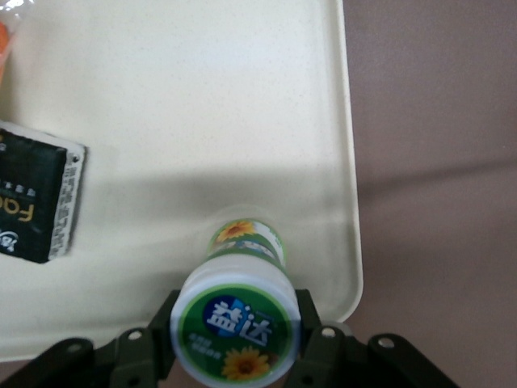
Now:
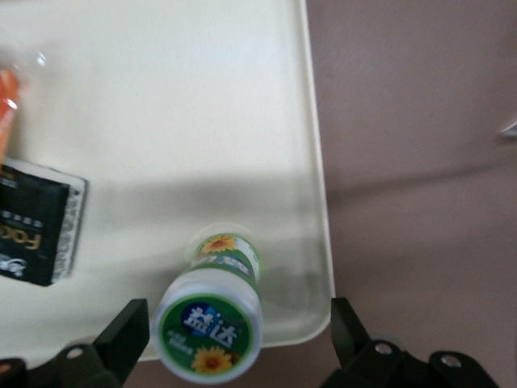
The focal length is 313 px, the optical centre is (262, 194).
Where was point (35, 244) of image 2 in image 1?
[28, 215]
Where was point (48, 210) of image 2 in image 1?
[42, 177]
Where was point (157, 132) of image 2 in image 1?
[165, 92]
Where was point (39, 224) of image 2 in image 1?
[33, 193]
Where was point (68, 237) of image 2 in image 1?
[66, 209]
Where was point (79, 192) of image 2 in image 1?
[78, 159]
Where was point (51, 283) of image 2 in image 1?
[47, 260]
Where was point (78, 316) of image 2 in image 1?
[78, 298]
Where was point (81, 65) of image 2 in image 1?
[80, 12]
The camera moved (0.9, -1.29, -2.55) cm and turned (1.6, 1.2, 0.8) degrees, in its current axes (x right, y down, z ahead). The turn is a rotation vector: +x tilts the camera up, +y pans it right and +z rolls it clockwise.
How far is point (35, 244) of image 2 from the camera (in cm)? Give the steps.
Match in image 1: (28, 215)
Lens distortion: small
Without the rotation = (28, 215) rotated by (-1.6, -1.2, -0.8) degrees = (17, 228)
Parallax in x = 17 - 35 = -18 px
Pixels from centre = 17 - 262 = -245 px
Depth = (focal length * move right - pixels from centre * move ahead) / parallax = (313 * 0.9 - (-245) * (-2.55)) / (-18) = (281.7 - 624.75) / (-18) = -343.05 / (-18) = 19.1 cm
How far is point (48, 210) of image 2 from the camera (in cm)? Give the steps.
Match in image 1: (42, 177)
Lens distortion: small
Without the rotation = (42, 177) rotated by (-1.6, -1.2, -0.8) degrees = (32, 189)
Parallax in y = 189 - 210 = -21 px
Pixels from centre = 189 - 194 = -5 px
Depth = (focal length * move down - pixels from centre * move ahead) / parallax = (313 * (-1.29) - (-5) * (-2.55)) / (-21) = (-403.77 - 12.75) / (-21) = -416.52 / (-21) = 19.8 cm
